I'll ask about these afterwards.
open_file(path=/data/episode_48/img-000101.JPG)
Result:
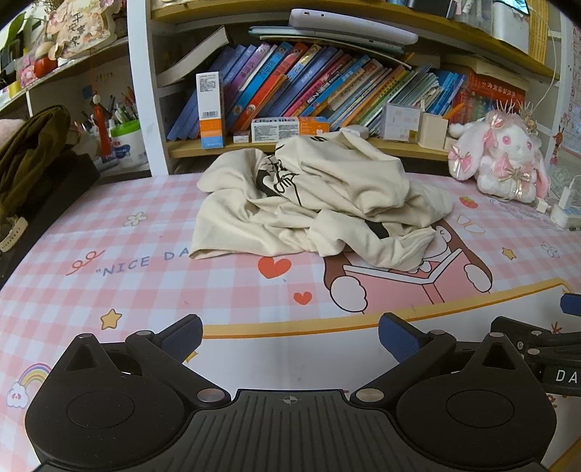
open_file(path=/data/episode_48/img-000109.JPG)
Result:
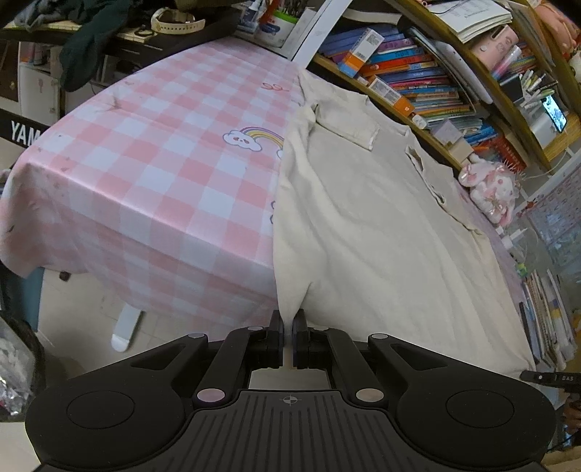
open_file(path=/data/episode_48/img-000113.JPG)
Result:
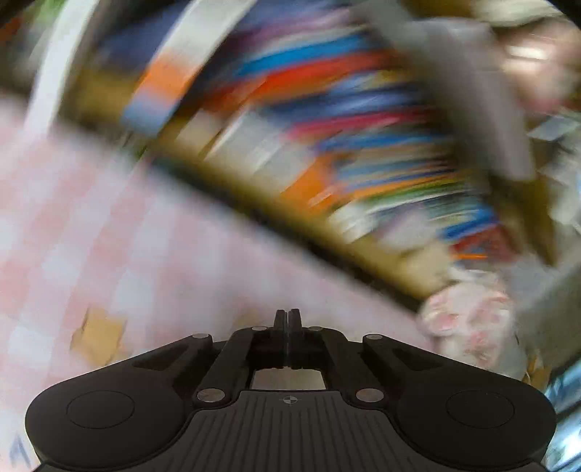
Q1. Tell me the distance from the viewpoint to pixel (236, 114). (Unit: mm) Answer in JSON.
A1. {"answer_mm": 238}

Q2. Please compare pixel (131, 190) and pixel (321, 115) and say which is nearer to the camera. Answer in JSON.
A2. {"answer": "pixel (131, 190)"}

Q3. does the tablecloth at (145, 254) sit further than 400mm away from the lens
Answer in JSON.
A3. {"answer": false}

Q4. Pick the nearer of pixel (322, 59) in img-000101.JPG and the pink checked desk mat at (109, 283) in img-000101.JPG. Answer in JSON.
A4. {"answer": "pink checked desk mat at (109, 283) in img-000101.JPG"}

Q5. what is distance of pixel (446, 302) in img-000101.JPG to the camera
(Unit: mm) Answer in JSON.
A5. {"answer_mm": 230}

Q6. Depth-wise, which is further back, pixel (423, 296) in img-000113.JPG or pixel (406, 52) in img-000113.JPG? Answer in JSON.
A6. {"answer": "pixel (423, 296) in img-000113.JPG"}

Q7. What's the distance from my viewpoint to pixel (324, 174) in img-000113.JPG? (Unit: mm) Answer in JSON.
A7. {"answer_mm": 281}

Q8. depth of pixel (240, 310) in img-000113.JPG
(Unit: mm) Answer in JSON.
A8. {"answer_mm": 191}

